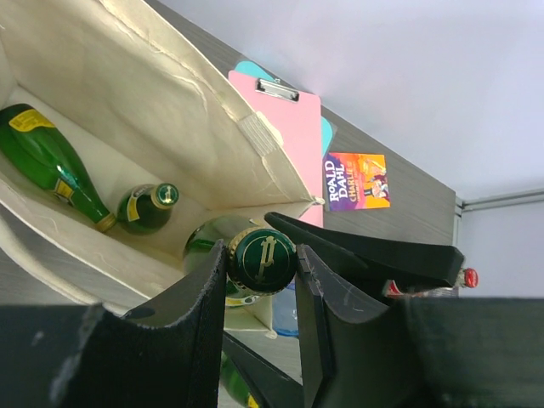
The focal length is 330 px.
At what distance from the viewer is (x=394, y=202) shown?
0.84 metres

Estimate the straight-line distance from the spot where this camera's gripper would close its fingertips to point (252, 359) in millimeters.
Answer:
77

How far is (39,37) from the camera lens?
336mm

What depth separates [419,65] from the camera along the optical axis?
0.59 meters

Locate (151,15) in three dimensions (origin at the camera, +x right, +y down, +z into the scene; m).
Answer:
(-0.094, -0.148, 0.257)

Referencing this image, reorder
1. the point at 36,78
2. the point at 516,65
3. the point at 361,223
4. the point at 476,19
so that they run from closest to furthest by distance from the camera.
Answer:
the point at 36,78 → the point at 476,19 → the point at 516,65 → the point at 361,223

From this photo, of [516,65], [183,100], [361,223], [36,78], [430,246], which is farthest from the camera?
[361,223]

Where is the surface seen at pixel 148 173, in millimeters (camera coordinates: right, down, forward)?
(-196, -50, 523)

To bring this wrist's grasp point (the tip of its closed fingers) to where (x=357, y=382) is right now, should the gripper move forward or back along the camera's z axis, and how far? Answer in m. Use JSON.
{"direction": "back", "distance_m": 0.091}

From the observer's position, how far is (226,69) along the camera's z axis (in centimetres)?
63.5

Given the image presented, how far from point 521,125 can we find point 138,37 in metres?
0.73

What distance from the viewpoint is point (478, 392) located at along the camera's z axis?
2.9 centimetres

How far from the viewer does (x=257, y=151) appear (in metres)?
0.31

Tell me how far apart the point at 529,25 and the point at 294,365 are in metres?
0.66

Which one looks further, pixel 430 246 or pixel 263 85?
pixel 263 85

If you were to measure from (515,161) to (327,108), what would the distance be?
0.47 meters

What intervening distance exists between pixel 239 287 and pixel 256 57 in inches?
24.38

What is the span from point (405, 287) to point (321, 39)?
20.37 inches

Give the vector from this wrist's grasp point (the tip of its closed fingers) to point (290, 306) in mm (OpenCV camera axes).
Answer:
(26, 113, 286)

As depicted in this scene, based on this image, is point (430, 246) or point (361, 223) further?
point (361, 223)

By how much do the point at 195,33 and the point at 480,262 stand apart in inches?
37.69

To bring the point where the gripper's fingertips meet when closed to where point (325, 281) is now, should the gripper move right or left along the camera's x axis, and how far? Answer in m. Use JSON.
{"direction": "right", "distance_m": 0.018}

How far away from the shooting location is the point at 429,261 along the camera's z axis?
182 millimetres

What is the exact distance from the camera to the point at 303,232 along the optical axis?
0.719 ft

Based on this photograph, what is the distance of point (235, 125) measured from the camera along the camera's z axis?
0.31 meters

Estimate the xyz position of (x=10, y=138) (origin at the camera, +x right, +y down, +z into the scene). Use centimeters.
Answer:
(-31.4, -8.1, 39.4)

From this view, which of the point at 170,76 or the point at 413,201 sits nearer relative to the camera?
the point at 170,76
